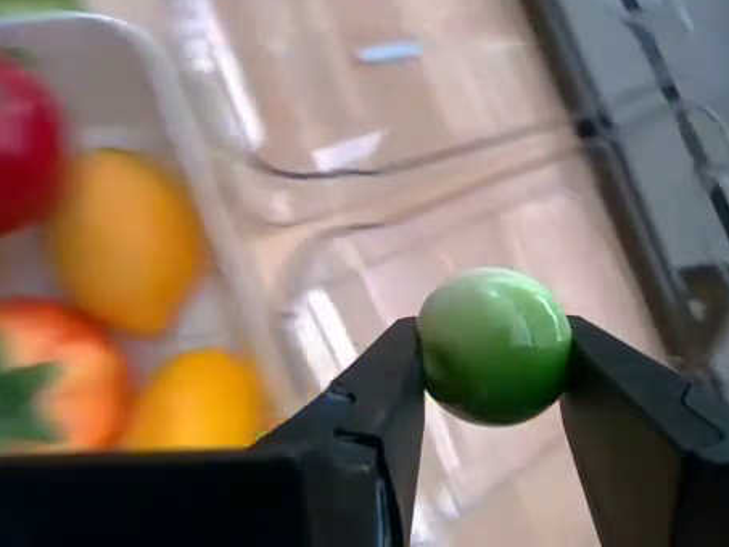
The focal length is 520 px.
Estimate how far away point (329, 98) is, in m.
0.310
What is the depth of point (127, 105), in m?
0.220
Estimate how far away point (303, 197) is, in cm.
29.2
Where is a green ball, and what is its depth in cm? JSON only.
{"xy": [494, 343], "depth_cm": 8.9}
